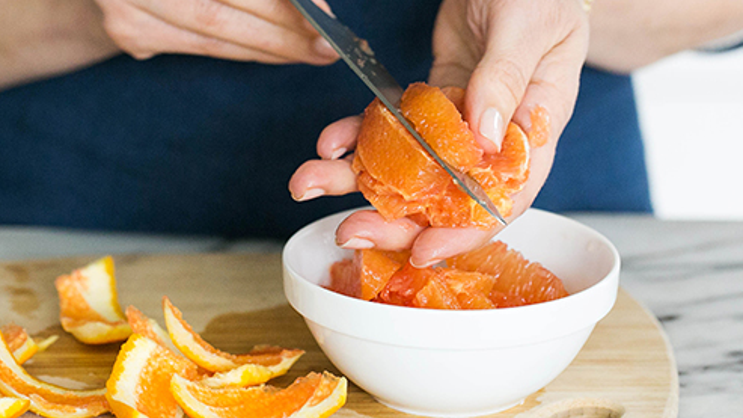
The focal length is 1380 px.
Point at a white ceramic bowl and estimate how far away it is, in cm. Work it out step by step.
Position in the image: (458, 337)
Endpoints: (314, 334), (609, 310)
Size in pixels = sqrt((609 - 314)**2 + (334 - 310)**2) = 296 px
Real size ~ 11.7 cm
Depth = focal length * real size / size in pixels = 1380 * 11.7 / 296 = 54.5 cm
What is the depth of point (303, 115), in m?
0.784
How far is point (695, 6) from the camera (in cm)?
75.1
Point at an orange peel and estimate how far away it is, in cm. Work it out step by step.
Position in the image: (262, 405)
Endpoints: (181, 406), (344, 402)
Size in pixels = sqrt((344 - 181)**2 + (406 - 402)**2) = 163 px
Real size ~ 6.5 cm
Depth = focal length * real size / size in pixels = 1380 * 6.5 / 163 = 55.0 cm
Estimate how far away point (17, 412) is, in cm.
55.9
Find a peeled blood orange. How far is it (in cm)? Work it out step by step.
Position in the image: (422, 175)
Endpoints: (354, 156), (528, 166)
Size in pixels = sqrt((528 - 354)**2 + (166 - 156)**2) = 174 px
Real size ~ 7.2 cm
Depth = focal length * real size / size in pixels = 1380 * 7.2 / 174 = 57.1 cm
